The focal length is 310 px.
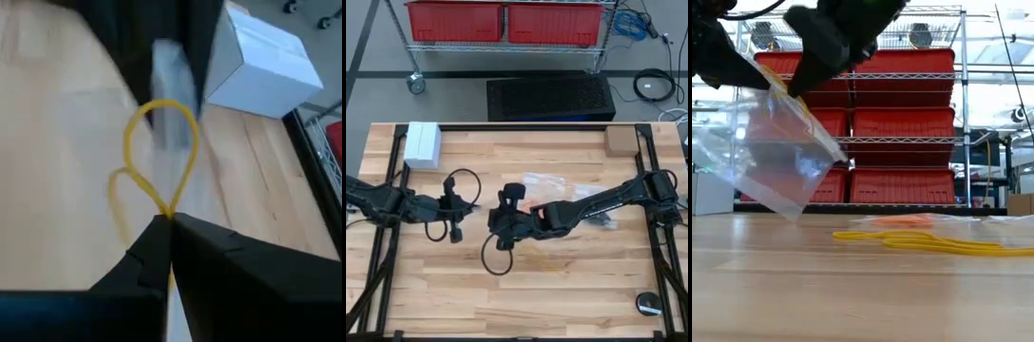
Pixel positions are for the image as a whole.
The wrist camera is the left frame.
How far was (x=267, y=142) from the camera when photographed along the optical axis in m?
0.47

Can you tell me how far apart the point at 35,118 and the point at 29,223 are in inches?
4.05

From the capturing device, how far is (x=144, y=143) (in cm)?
33.4

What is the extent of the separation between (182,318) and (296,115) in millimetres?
376

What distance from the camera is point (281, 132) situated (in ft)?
1.65

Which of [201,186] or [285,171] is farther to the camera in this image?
[285,171]

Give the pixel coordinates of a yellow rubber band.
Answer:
[160,151]

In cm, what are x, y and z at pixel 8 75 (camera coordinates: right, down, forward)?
(-15.7, -9.2, 28.1)

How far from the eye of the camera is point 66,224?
0.25 meters

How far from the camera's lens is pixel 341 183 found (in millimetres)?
1275

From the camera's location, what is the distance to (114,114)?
332 millimetres

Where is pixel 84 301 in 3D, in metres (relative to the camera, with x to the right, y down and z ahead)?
(-0.010, 0.015, 0.033)

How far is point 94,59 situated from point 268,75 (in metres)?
0.22

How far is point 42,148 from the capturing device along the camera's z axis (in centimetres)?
26.7

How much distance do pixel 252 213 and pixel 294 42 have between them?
27.4 centimetres

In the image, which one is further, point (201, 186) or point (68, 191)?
point (201, 186)

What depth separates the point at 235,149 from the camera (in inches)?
16.49

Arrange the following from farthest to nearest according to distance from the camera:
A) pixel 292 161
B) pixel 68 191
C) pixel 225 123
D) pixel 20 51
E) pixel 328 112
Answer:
pixel 328 112, pixel 292 161, pixel 225 123, pixel 20 51, pixel 68 191
